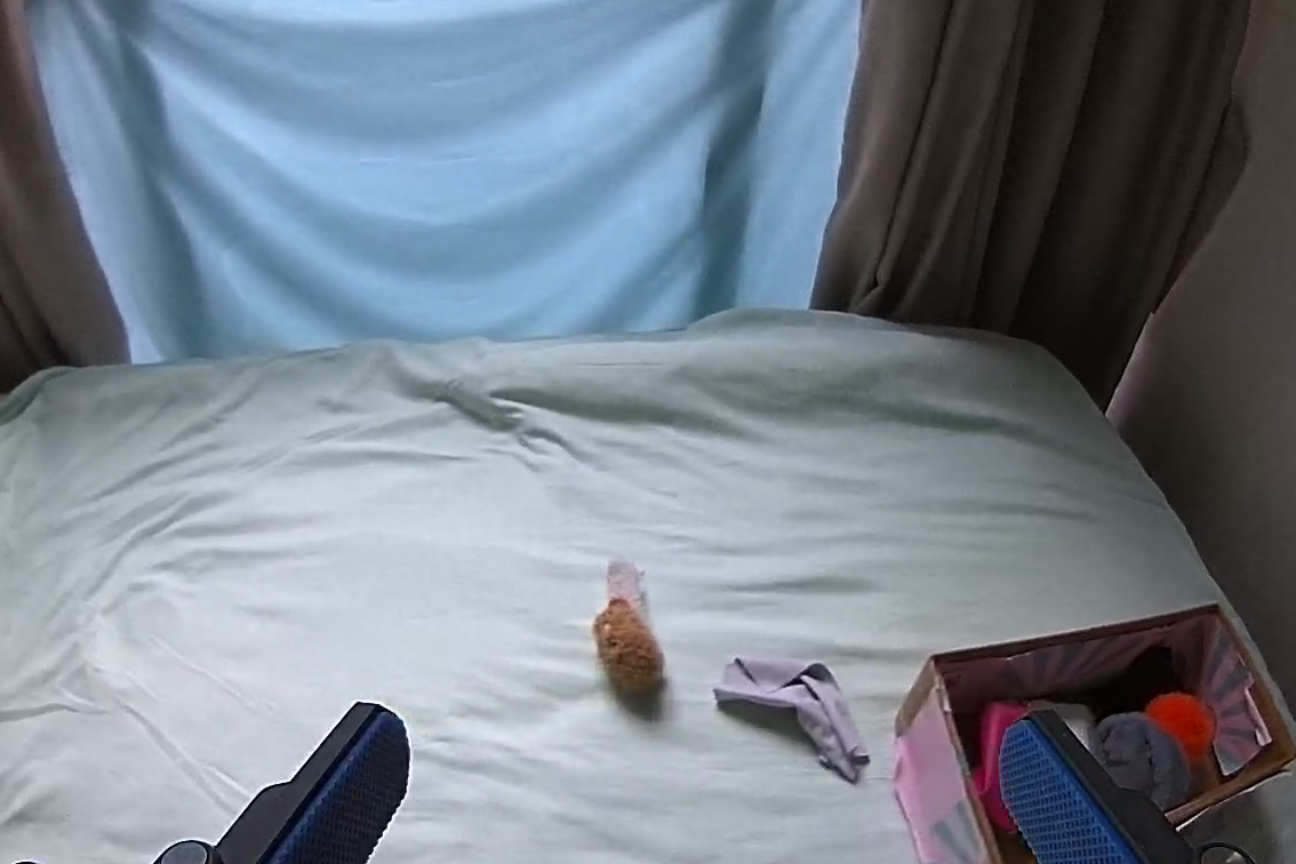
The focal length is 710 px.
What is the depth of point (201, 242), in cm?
84.7
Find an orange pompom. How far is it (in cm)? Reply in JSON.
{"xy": [1178, 712], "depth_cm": 47.9}
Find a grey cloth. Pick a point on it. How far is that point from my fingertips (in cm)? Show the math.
Where the fingertips would meet: pixel (707, 697), depth ≈ 13.1 cm
Grey cloth: pixel (798, 687), depth ≈ 54.7 cm
Forward = object depth − fingertip depth = 54.7 − 13.1 = 41.6 cm
Right of the fingertips ≈ 7.2 cm
Down from the fingertips ≈ 10.4 cm
Total distance = √(forward² + right² + down²) = √(41.6² + 7.2² + 10.4²) = 43.5 cm
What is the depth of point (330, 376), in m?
0.769
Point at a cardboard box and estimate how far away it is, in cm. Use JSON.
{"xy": [976, 862], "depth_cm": 38.9}
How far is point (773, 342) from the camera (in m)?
0.808
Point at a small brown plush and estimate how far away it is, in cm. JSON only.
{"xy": [621, 630], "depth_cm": 52.7}
